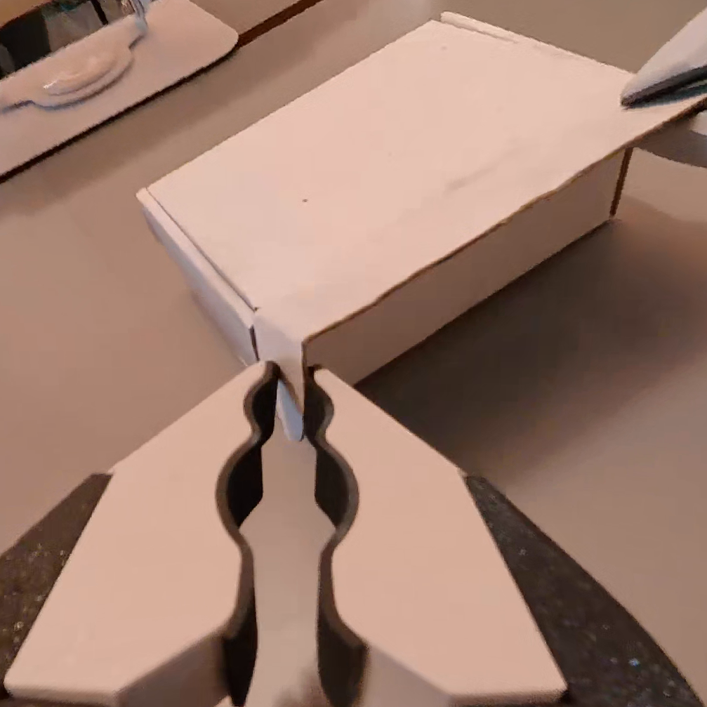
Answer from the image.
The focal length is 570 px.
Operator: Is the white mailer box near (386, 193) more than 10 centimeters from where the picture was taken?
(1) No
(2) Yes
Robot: 2
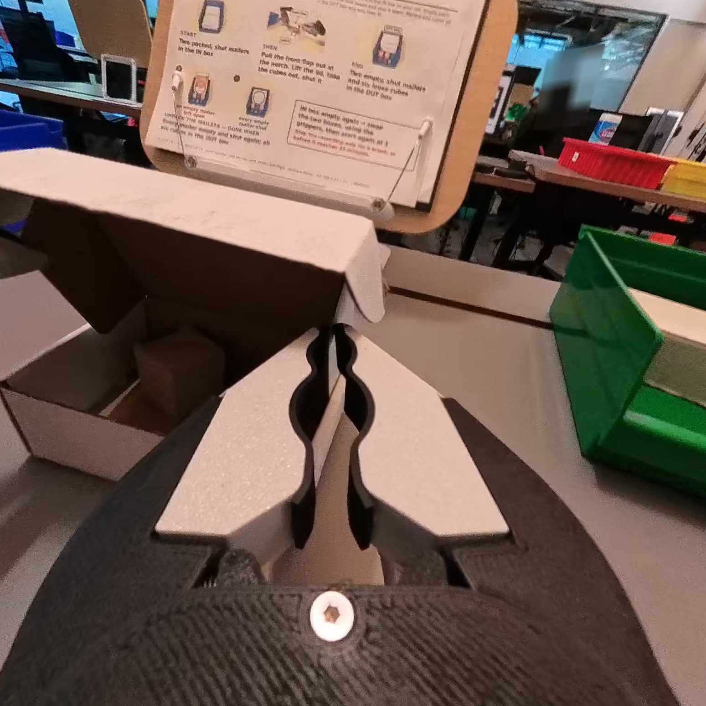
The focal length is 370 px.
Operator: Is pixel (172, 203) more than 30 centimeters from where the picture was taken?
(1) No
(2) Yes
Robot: 1
